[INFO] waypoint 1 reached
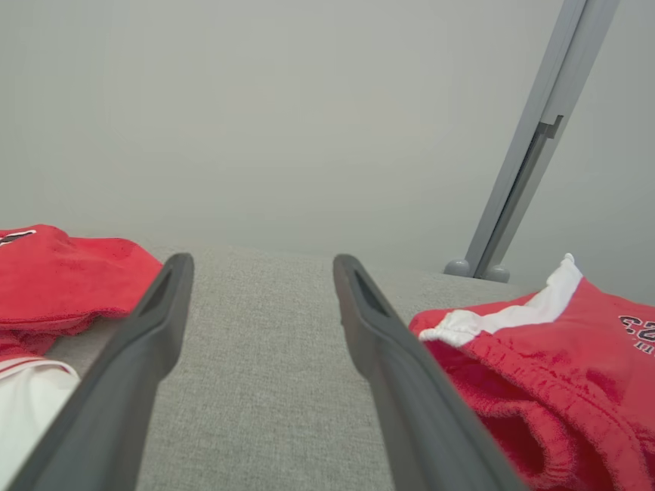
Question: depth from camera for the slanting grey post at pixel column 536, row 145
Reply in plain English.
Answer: Maybe 0.610 metres.

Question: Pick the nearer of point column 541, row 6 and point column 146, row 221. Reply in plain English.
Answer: Looks like point column 541, row 6.

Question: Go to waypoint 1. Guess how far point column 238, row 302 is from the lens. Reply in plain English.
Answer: The camera is 0.284 metres from point column 238, row 302.

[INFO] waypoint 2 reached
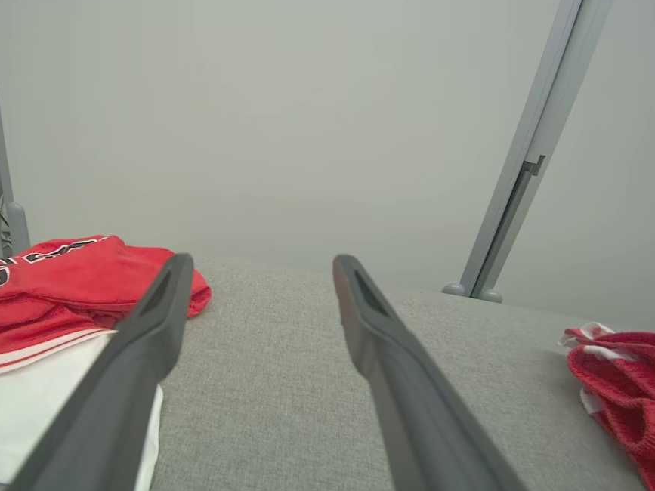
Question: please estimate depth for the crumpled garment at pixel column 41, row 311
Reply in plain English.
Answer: Looks like 0.231 metres.

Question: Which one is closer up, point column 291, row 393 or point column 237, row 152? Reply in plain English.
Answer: point column 291, row 393

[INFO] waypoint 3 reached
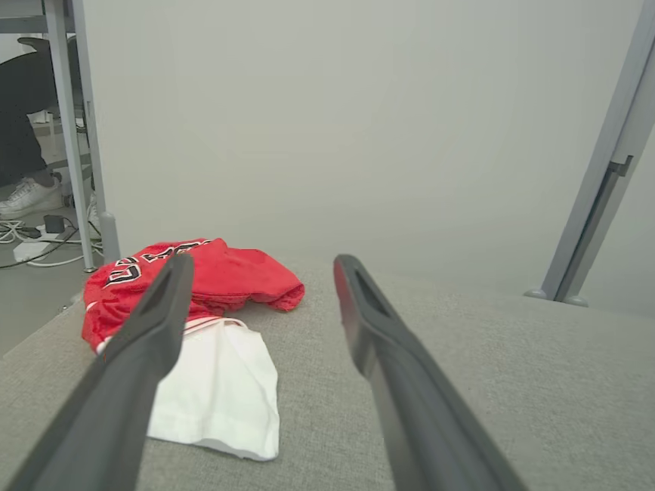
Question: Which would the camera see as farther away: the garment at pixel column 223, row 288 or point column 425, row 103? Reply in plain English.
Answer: Probably point column 425, row 103.

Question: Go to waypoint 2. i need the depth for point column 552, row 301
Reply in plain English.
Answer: 0.760 metres.

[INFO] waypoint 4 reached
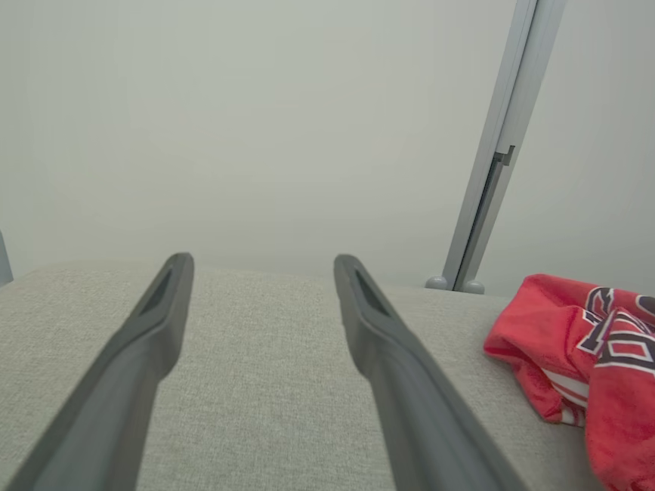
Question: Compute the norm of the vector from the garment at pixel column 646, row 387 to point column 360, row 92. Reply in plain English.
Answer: About 0.536 metres.

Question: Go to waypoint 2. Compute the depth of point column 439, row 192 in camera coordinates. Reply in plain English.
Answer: Depth: 0.684 metres.

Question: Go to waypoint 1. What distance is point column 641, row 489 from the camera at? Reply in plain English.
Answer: Somewhere near 0.153 metres.

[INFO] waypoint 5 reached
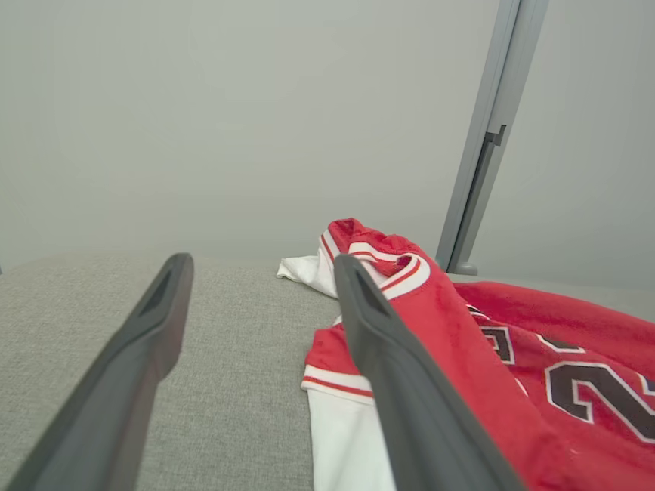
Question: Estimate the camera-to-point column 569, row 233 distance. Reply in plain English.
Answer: Its depth is about 0.736 metres.

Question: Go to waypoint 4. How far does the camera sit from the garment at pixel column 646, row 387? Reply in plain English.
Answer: Its depth is about 0.208 metres.

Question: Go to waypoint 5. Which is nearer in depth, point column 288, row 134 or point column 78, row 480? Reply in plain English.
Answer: Pretty sure it's point column 78, row 480.

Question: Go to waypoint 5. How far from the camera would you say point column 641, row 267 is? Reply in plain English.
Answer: It's about 0.771 metres away.

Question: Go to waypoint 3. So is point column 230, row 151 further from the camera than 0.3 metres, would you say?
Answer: yes

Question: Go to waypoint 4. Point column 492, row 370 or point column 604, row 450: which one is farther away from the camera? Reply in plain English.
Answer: Point column 492, row 370 sits farther back.

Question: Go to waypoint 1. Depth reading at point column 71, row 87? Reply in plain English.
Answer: 0.544 metres from the camera.

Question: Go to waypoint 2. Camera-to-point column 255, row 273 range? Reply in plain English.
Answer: It's roughly 0.418 metres from the lens.

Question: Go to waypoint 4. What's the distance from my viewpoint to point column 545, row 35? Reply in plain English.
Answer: Somewhere near 0.594 metres.

